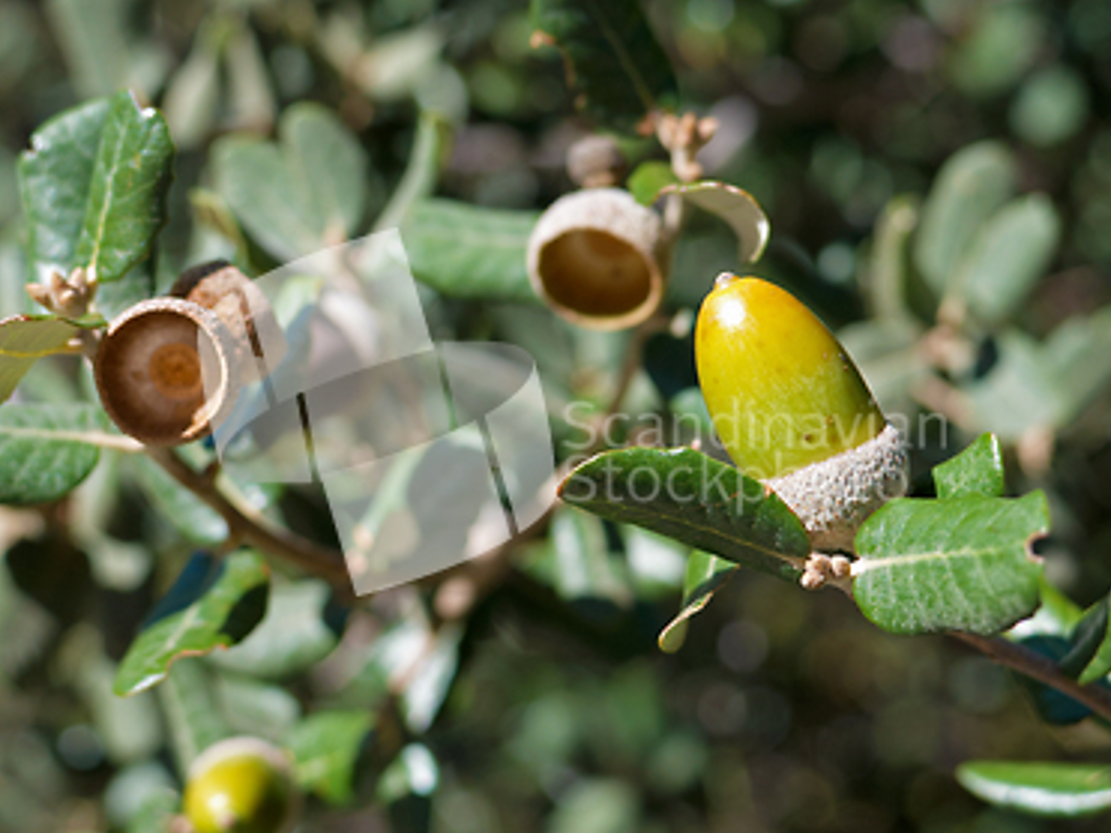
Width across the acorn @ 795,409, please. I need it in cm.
1.2 centimetres.
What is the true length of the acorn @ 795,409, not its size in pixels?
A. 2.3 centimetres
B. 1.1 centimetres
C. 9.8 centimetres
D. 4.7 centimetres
A.
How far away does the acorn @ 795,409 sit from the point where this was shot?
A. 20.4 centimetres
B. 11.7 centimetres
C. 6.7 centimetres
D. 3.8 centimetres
B.
